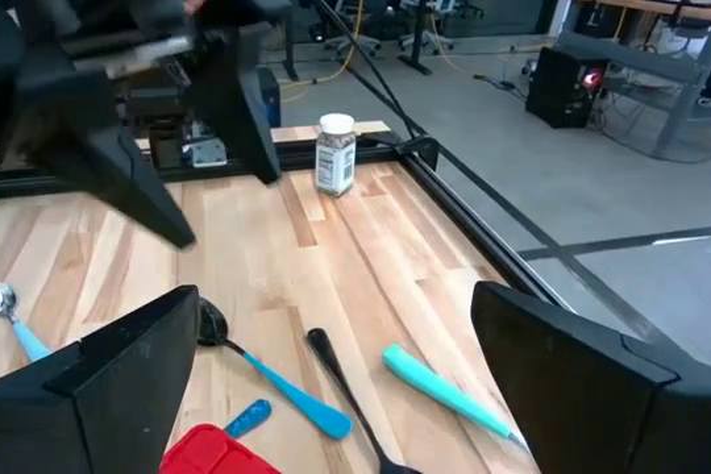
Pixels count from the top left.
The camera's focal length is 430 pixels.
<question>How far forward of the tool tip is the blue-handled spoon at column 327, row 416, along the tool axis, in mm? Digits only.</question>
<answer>163</answer>
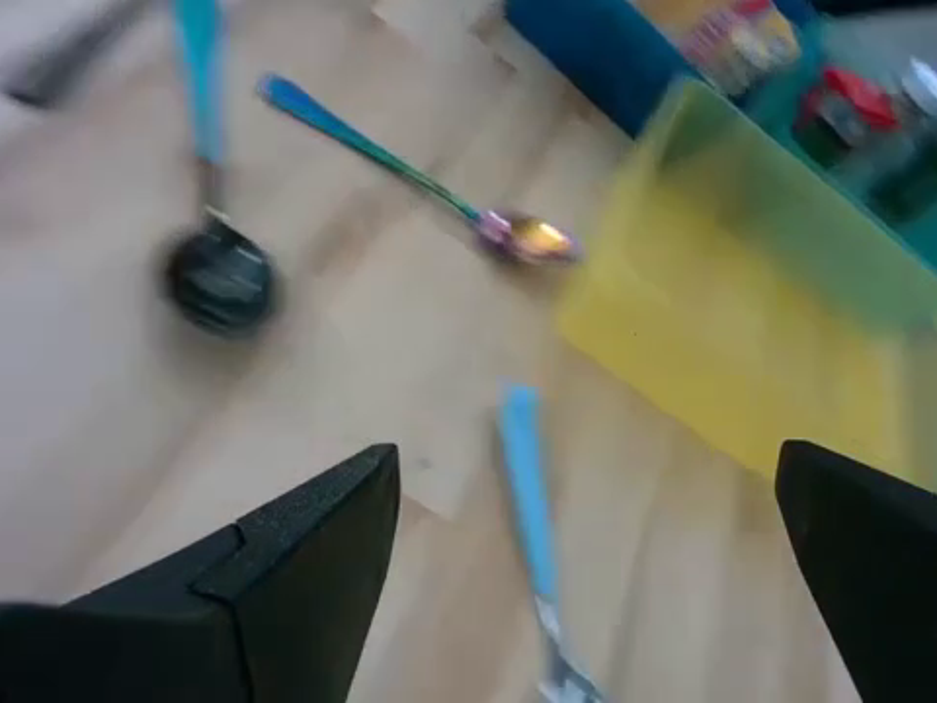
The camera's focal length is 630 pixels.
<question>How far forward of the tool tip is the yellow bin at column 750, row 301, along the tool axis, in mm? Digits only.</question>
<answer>315</answer>
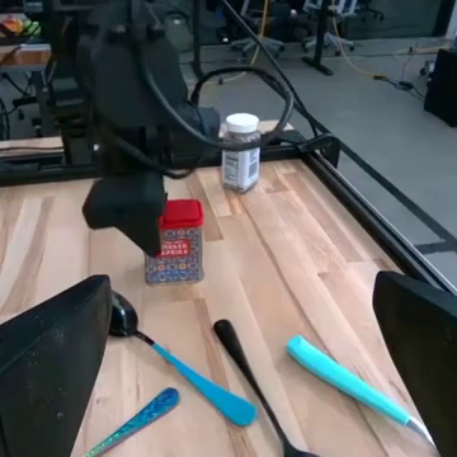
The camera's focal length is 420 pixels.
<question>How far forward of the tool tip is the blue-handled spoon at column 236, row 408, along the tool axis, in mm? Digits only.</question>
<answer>161</answer>
